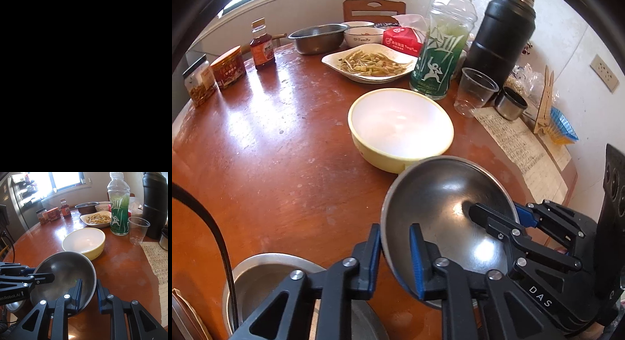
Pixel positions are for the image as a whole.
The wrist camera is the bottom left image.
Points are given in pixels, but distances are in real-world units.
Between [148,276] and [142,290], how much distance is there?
1.52 inches

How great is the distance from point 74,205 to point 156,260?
1.369 m

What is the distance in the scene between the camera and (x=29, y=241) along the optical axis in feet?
1.350

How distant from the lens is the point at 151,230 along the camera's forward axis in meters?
0.193

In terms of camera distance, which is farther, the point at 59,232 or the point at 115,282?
the point at 59,232

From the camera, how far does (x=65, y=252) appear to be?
0.146 m

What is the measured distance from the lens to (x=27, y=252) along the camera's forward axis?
0.326 m

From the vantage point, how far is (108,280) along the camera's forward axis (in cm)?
15.4

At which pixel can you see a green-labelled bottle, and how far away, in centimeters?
(119, 210), 18.8 centimeters

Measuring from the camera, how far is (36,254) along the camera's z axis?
0.948 ft

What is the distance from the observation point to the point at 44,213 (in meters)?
0.540

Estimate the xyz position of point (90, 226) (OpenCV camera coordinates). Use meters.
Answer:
(0.027, -0.136, 0.343)

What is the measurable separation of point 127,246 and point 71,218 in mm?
424

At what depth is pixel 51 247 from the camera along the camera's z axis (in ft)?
0.961

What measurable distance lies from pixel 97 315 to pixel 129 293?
0.073 metres

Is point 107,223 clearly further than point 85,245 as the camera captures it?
Yes

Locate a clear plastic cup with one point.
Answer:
[137, 230]

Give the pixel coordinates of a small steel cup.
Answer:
[167, 239]

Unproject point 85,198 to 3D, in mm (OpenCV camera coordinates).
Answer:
(-2, -976, 1086)

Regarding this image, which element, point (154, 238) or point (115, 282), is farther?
point (154, 238)

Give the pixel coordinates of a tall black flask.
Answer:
[155, 204]
